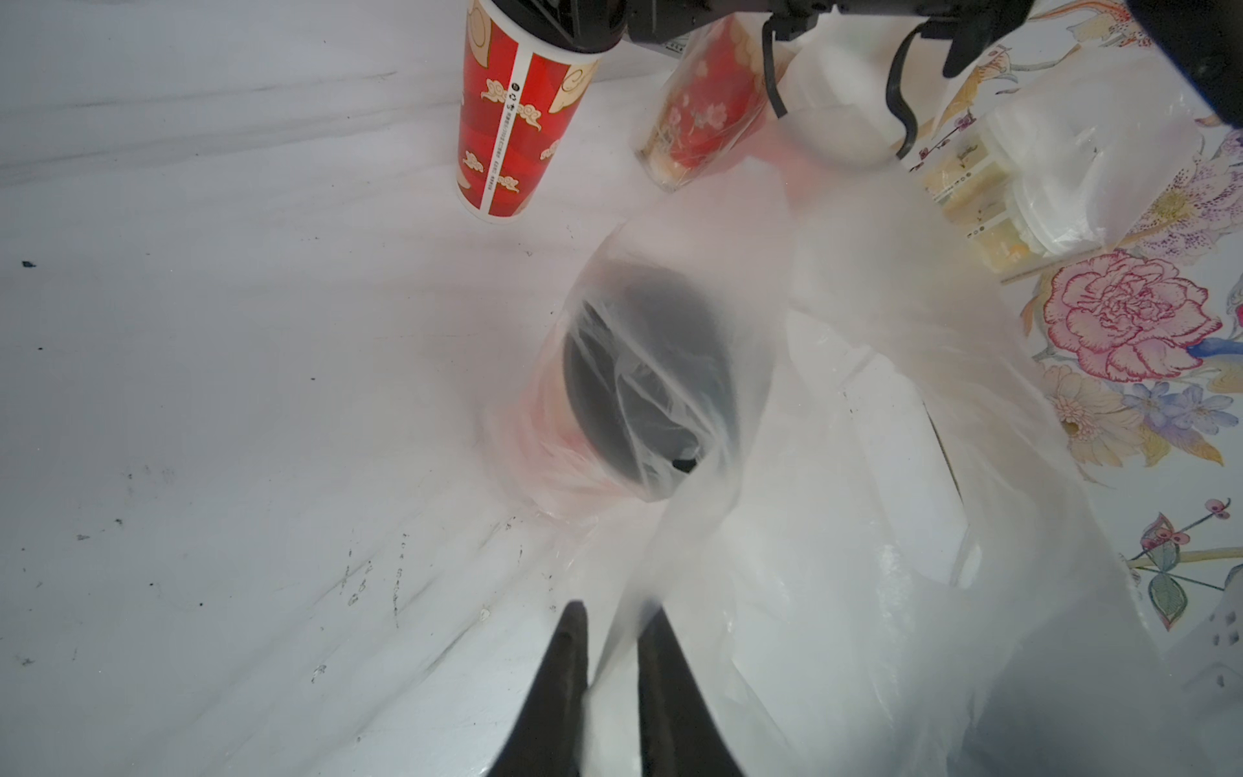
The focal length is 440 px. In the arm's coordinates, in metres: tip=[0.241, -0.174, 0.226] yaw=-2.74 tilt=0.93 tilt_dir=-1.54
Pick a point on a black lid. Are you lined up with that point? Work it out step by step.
Black lid: pixel (580, 25)
Going straight down, the gripper lands at: (466, 585)
Offset right in the image ≈ -0.004 m
Offset up in the image ≈ 0.228 m
Image right, in the arm's axes = (cos(yaw), sin(yaw)) = (cos(-2.74), sin(-2.74)) = (-0.920, -0.391)
Image up, in the arm's axes = (-sin(yaw), cos(yaw)) = (0.391, -0.920)
Move = offset right · image right + offset up · image up = -0.004 · (-0.920, -0.391) + 0.228 · (0.391, -0.920) = (0.093, -0.208) m
Target = tip + move = (0.241, -0.174) + (0.093, -0.208) = (0.334, -0.382) m
Length of the move = √(0.093² + (-0.208)²) = 0.228 m
Lined up (within 0.02 m)? 0.228 ≥ 0.02, so no
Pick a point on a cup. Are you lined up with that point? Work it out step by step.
Cup: pixel (524, 79)
Going straight down, the gripper lands at: (466, 585)
Offset right in the image ≈ -0.021 m, ignoring height (the point only appears right of the landing spot because of the viewpoint)
Offset up in the image ≈ 0.233 m
Image right, in the arm's axes = (cos(yaw), sin(yaw)) = (cos(-2.74), sin(-2.74)) = (-0.920, -0.391)
Image up, in the arm's axes = (-sin(yaw), cos(yaw)) = (0.391, -0.920)
Move = offset right · image right + offset up · image up = -0.021 · (-0.920, -0.391) + 0.233 · (0.391, -0.920) = (0.110, -0.206) m
Target = tip + move = (0.241, -0.174) + (0.110, -0.206) = (0.351, -0.380) m
Length of the move = √(0.110² + (-0.206)²) = 0.234 m
Lined up (within 0.02 m)? 0.234 ≥ 0.02, so no
